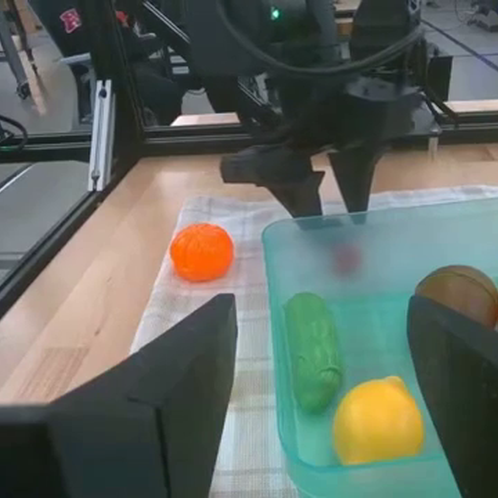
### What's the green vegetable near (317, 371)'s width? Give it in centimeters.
3 cm

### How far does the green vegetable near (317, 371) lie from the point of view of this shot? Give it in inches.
10 in

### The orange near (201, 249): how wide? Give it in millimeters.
51 mm

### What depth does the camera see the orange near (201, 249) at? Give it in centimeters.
36 cm

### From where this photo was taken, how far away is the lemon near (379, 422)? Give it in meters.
0.21 m

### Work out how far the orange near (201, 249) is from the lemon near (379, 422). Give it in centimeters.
21 cm

